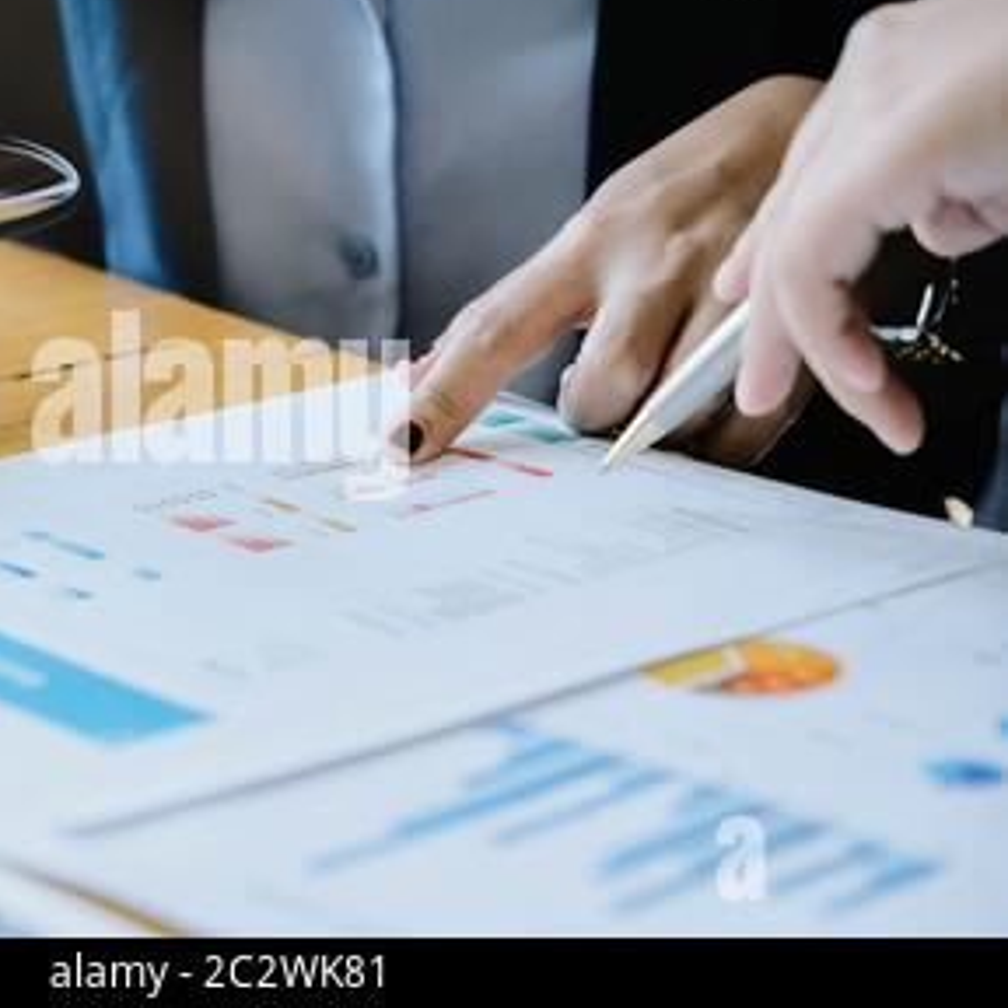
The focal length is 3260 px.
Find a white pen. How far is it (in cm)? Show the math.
Position in the image: (687, 390)
Edge pixels: (607, 470), (750, 302)
Apparent span = √((750 − 607)² + (470 − 302)²) = 221 px
Actual span ≈ 6.5 cm
Distance from the camera = focal length × actual span ÷ apparent span = 3260 × 6.5 ÷ 221 = 95.9 cm
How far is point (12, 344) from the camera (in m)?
1.121
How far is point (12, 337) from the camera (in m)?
1.129
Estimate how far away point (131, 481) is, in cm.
96.9
